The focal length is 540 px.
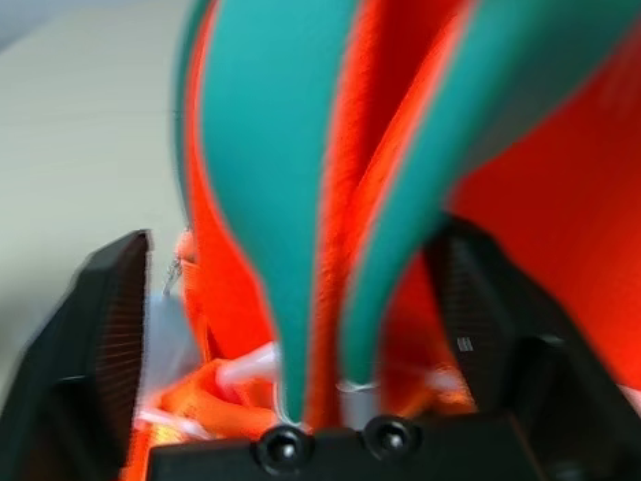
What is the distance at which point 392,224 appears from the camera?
10.4cm

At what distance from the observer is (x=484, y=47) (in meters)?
0.094

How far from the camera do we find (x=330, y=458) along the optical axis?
0.066 metres

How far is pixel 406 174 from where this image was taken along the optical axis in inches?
3.97

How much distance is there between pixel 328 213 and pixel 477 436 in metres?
0.053

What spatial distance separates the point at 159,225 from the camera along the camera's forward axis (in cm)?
45.3

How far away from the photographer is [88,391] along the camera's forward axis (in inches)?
3.18

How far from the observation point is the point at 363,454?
67 mm

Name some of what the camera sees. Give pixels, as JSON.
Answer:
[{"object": "teal strap", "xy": [307, 195]}]

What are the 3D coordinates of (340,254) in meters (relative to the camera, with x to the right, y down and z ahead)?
(0.004, 0.003, 0.111)

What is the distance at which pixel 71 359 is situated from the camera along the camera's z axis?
0.271ft

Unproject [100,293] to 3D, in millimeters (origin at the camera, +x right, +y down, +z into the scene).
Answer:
(-40, 10, 97)
